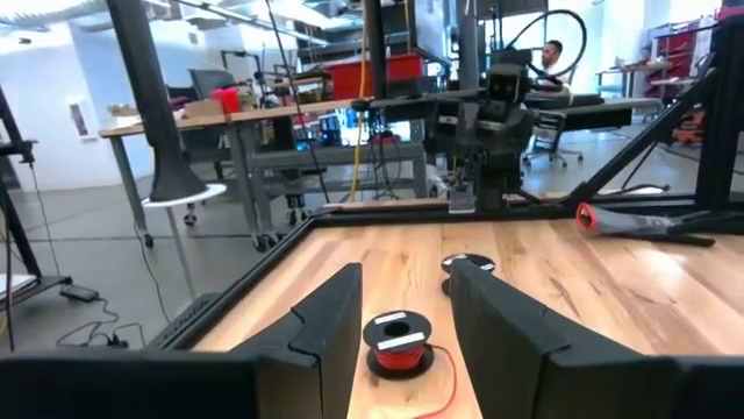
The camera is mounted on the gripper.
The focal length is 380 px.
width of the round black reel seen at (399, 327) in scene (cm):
5.1
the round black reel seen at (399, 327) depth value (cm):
37.4
